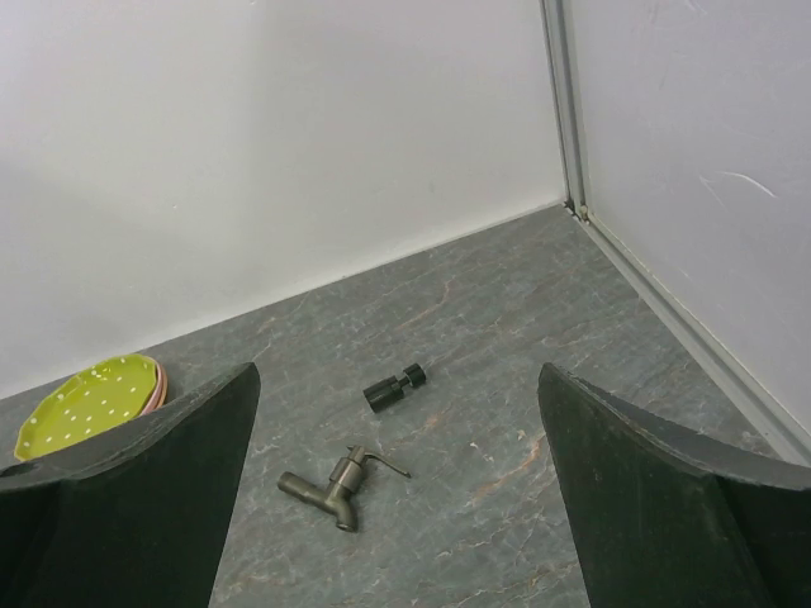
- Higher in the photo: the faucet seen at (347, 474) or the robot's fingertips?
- The robot's fingertips
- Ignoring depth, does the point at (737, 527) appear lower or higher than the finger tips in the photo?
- Lower
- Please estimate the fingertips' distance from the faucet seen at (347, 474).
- Roughly 362 mm
